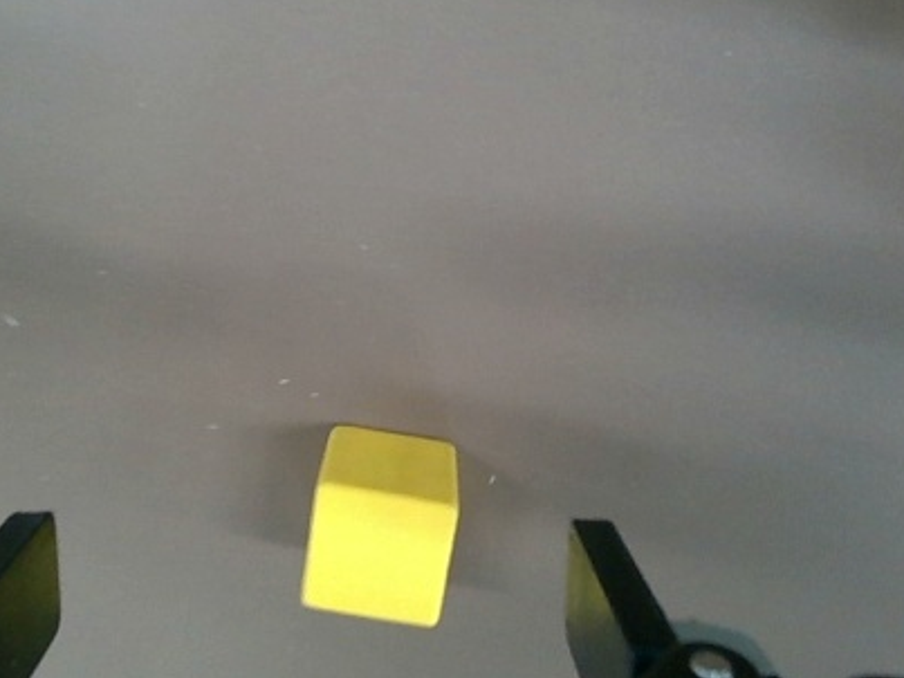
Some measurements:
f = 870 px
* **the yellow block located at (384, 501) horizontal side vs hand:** right
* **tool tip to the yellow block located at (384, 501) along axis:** 12.9cm
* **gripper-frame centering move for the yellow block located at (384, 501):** 1.4cm to the right / 5.1cm down
